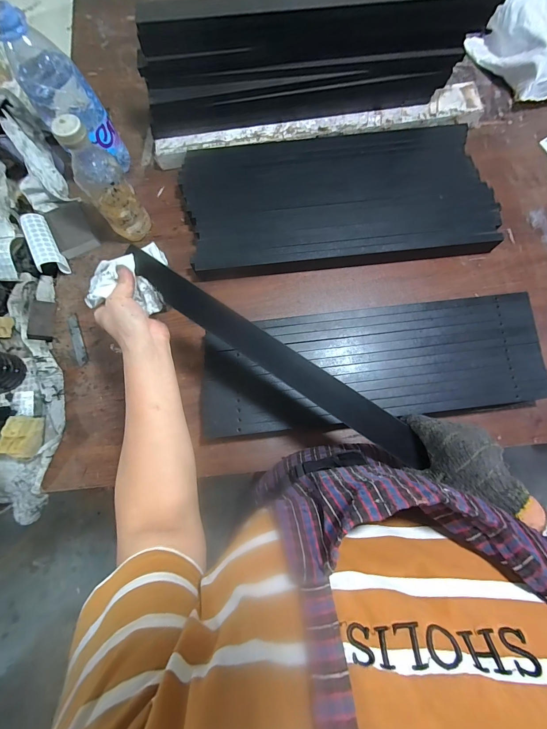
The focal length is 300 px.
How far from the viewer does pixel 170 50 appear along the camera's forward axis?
1.594 feet

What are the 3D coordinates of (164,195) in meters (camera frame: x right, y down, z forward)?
(-0.223, -0.349, 0.622)

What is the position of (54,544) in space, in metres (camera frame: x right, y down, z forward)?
(-0.914, 0.751, 1.304)

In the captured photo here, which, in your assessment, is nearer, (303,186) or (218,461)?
(218,461)

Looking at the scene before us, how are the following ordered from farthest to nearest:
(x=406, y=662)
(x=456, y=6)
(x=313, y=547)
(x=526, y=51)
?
(x=526, y=51) → (x=456, y=6) → (x=313, y=547) → (x=406, y=662)

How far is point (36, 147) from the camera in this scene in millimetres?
540

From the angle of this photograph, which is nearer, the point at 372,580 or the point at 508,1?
the point at 372,580

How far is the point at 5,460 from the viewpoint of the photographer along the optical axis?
1.766 ft

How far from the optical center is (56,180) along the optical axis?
57.1 cm

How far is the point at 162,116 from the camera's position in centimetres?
55.2

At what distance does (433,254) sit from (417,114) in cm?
30.5

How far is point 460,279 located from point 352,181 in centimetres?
28.0

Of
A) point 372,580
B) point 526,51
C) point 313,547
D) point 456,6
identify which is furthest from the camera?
point 526,51

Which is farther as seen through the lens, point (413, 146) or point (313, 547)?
point (413, 146)

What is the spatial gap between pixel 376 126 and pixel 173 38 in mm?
391

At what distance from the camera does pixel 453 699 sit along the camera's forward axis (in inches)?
5.73

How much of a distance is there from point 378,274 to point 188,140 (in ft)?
1.519

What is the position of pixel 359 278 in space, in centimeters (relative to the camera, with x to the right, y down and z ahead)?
(16.4, -16.4, 57.0)

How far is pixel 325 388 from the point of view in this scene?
15.12 inches

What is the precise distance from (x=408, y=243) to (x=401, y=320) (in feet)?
0.521

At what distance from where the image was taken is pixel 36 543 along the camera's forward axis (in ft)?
4.247

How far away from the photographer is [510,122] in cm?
64.2

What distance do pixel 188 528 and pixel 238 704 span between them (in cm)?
17.9
